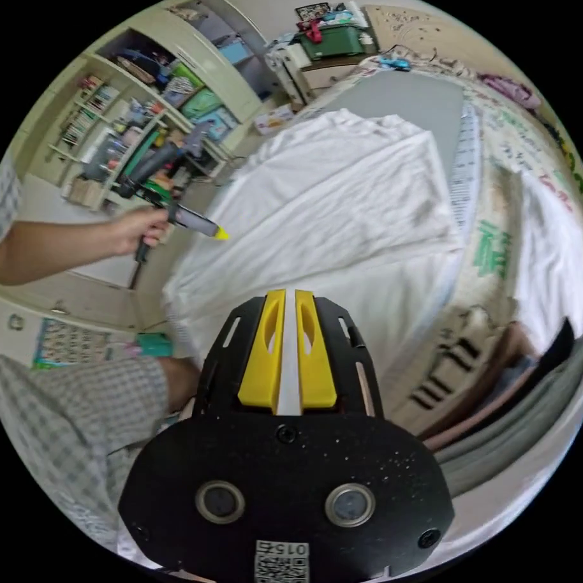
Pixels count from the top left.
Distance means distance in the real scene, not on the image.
Work out how far pixel [191, 148] is from pixel [272, 261].

145.7 cm

Which is the more faraway one, pixel [286, 157] or pixel [173, 165]?

pixel [173, 165]

Is pixel [191, 148] located more distant from the camera compared to pixel [272, 261]? Yes or no?

yes

